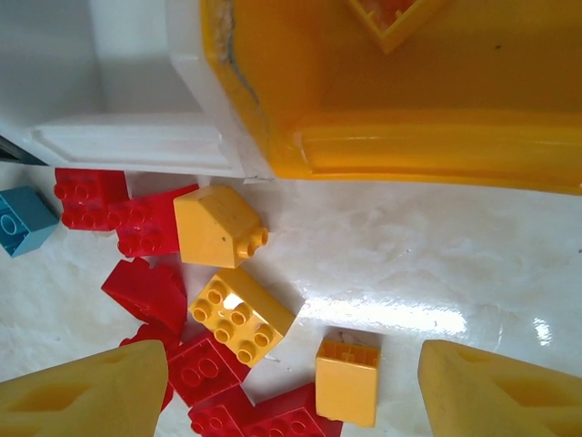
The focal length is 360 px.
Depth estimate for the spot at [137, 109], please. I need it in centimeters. Roughly 18.8 cm.
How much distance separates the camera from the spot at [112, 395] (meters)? Depth: 0.066 m.
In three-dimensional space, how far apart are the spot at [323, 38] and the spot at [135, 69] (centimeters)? 9.9 cm or so.
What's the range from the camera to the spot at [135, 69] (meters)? Depth: 0.181 m.
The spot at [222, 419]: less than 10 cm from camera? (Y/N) N
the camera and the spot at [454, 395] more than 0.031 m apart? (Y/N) Y
